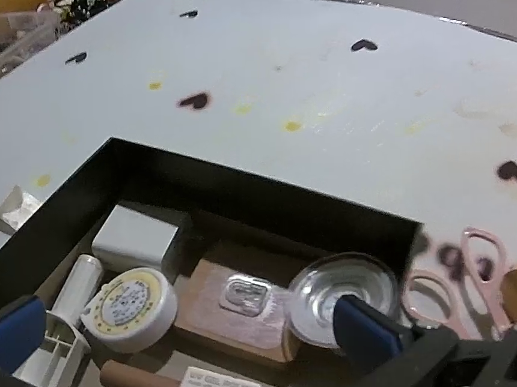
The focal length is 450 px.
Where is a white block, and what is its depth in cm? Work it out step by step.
Position in the image: (133, 237)
Endpoints: (122, 271), (143, 213)
Size in pixels = sqrt((143 - 122)^2 + (271 - 213)^2) = 62 px
Actual size ≈ 3.9 cm
Distance from the camera = focal length * actual size / size in pixels = 450 * 3.9 / 62 = 28.3 cm
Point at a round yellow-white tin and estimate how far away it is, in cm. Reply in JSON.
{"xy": [131, 309], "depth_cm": 24.0}
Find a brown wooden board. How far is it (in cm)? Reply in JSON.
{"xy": [237, 312], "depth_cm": 23.7}
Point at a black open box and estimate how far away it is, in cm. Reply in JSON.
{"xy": [76, 195], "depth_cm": 27.4}
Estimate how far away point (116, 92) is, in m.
0.468
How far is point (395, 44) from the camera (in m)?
0.436
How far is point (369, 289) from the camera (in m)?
0.205
